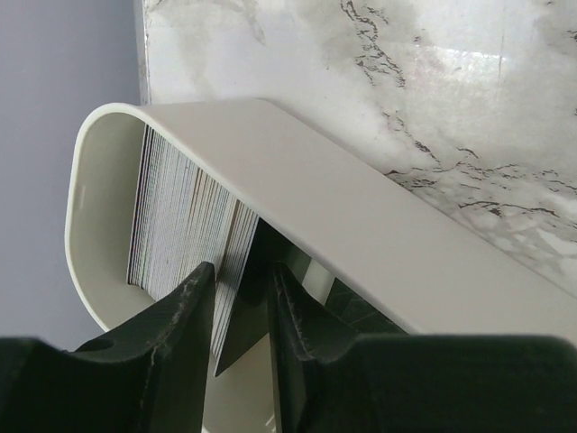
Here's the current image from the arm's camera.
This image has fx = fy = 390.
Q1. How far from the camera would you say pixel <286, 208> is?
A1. 11.8 centimeters

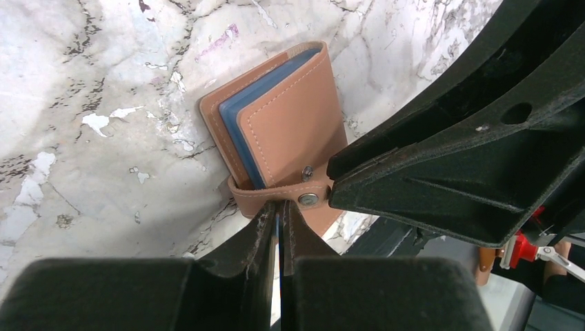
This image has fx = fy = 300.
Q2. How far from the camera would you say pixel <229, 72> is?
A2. 14.1 centimeters

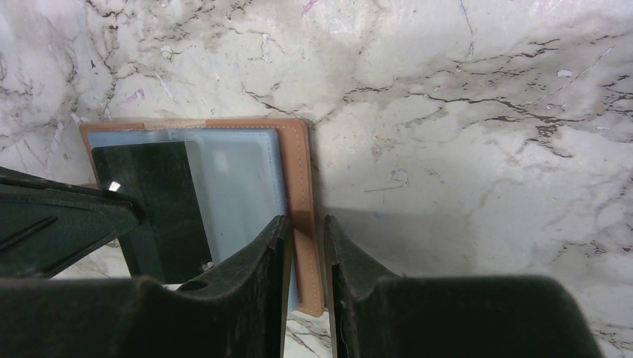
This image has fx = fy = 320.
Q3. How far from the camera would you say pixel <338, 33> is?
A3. 12.4 centimeters

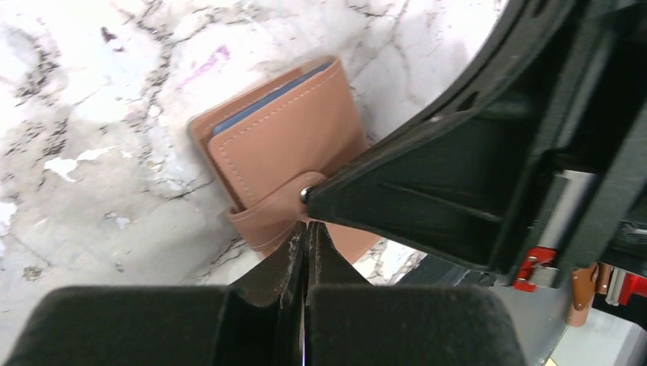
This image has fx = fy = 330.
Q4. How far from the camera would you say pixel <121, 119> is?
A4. 11.7 centimeters

